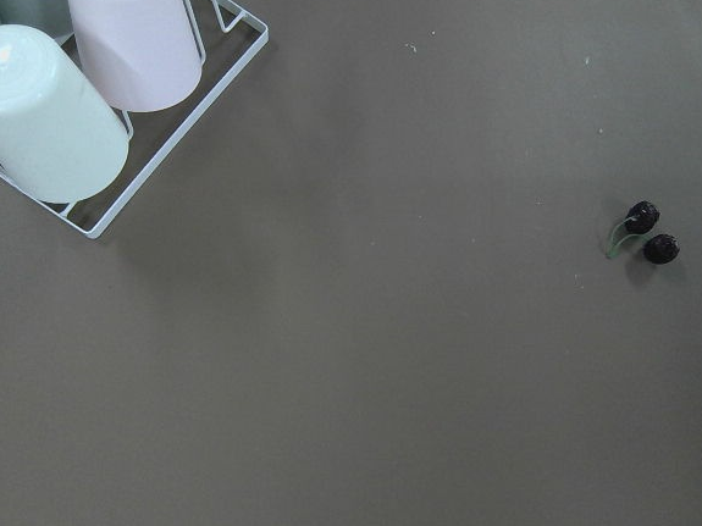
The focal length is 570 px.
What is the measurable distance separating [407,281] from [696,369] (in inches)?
9.86

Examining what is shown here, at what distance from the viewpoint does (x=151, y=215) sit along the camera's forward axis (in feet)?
1.44

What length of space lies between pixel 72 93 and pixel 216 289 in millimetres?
176

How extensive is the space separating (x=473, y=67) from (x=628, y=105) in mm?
148

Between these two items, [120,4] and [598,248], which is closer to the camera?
[120,4]

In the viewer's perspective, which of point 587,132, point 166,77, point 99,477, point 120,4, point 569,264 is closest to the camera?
point 120,4

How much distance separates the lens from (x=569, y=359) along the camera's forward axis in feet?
1.49

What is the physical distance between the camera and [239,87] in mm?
476

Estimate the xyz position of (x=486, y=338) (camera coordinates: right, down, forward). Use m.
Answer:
(0.107, 0.060, 0.449)

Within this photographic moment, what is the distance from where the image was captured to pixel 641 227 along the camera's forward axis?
1.565 ft

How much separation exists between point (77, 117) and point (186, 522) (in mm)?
273

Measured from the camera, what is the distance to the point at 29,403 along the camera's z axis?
1.298 feet

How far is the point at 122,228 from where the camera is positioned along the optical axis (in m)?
0.43

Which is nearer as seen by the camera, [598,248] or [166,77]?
[166,77]

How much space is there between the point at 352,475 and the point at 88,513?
0.18 metres

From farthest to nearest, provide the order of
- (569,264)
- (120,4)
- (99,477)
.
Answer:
1. (569,264)
2. (99,477)
3. (120,4)

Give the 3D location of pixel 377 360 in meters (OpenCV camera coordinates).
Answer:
(0.021, 0.075, 0.434)

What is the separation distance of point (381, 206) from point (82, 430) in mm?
277

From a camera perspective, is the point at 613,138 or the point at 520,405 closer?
the point at 520,405

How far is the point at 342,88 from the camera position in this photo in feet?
1.60

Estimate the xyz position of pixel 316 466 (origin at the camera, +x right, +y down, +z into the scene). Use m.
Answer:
(-0.025, 0.147, 0.409)

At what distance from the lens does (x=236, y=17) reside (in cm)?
48.3

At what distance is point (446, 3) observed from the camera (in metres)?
0.52
